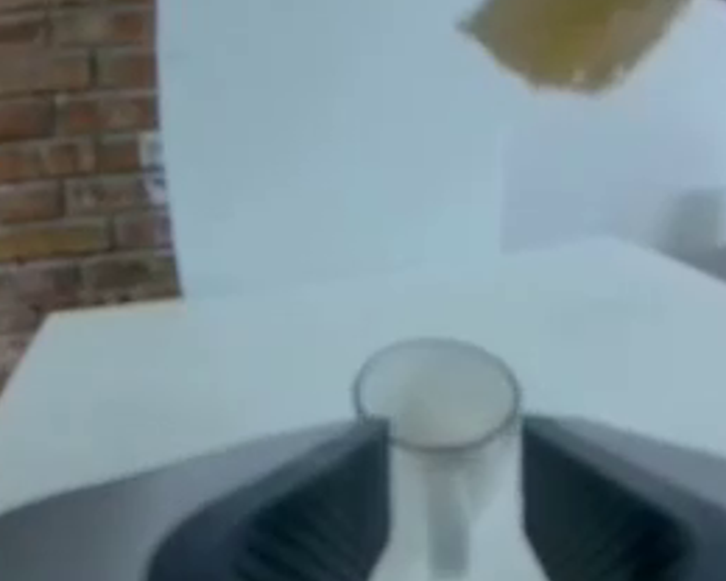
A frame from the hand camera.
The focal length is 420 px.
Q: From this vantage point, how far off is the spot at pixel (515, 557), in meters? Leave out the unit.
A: 0.193
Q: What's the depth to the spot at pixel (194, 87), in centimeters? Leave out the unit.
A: 37.7
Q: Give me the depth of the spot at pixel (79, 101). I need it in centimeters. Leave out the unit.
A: 49.5
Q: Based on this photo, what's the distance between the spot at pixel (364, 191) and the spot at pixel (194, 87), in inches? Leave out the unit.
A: 8.3
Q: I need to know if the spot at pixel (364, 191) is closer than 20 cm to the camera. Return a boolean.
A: false
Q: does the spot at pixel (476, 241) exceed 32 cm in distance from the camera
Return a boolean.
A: true
